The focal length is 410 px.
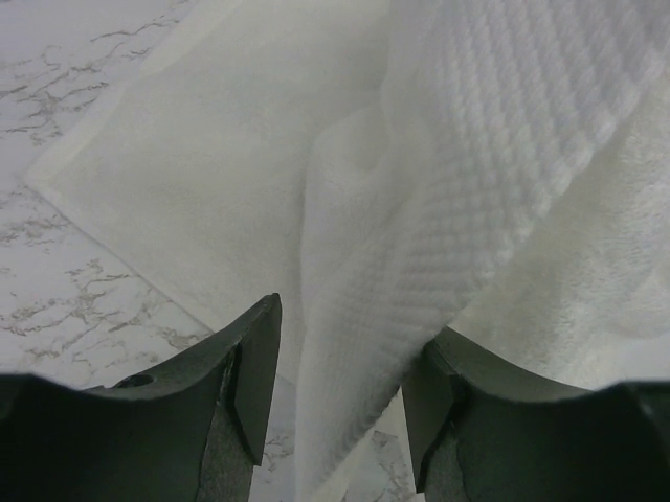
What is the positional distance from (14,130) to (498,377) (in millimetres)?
310

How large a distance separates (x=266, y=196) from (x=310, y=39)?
110mm

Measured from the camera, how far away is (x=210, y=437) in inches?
2.78

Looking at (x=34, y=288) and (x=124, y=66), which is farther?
(x=124, y=66)

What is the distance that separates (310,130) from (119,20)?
152 mm

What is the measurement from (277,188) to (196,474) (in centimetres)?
19.2

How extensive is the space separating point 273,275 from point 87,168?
0.133 m

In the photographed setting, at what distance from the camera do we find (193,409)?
2.51 inches

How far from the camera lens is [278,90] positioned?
257 millimetres

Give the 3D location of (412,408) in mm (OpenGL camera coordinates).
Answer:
(20, -44, -114)

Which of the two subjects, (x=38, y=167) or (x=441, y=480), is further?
(x=38, y=167)

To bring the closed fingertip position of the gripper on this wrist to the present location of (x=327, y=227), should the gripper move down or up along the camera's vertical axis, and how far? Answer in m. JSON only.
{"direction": "up", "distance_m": 0.030}

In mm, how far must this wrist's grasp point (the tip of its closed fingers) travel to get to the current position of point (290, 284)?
87

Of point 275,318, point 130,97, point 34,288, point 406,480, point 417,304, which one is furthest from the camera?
point 130,97

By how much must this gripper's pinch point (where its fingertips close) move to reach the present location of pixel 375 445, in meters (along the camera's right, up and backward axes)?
(0.020, -0.082, -0.065)

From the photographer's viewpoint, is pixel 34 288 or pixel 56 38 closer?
pixel 34 288

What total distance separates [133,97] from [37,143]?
0.065 m

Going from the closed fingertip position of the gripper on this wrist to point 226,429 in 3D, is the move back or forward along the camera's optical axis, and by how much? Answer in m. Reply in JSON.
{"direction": "back", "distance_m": 0.069}

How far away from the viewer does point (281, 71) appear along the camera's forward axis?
0.853 feet

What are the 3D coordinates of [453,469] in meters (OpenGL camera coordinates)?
(0.020, -0.039, -0.074)

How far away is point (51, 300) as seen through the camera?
9.10 inches

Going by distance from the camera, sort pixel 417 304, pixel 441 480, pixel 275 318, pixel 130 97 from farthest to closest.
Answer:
pixel 130 97 > pixel 275 318 > pixel 417 304 > pixel 441 480

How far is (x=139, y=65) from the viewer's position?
262 millimetres

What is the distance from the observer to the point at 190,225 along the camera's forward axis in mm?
240

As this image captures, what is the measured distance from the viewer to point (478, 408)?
62 mm

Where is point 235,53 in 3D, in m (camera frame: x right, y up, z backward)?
(-0.069, 0.128, -0.263)

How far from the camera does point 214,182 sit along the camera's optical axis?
24.5 cm
